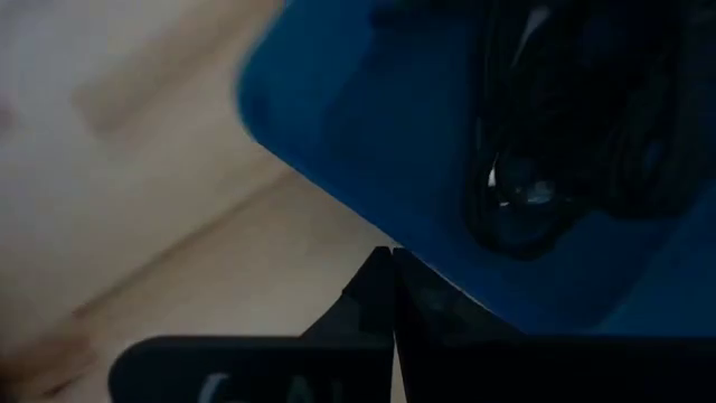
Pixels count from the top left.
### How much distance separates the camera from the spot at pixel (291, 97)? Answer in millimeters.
Around 167 mm.

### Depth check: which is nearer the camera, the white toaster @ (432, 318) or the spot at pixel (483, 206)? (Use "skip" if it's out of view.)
skip

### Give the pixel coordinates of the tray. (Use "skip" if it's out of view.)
(431, 293)

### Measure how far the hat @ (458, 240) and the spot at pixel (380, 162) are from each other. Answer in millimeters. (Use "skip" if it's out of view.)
skip

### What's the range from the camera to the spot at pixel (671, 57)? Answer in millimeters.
The spot at pixel (671, 57) sits about 147 mm away.

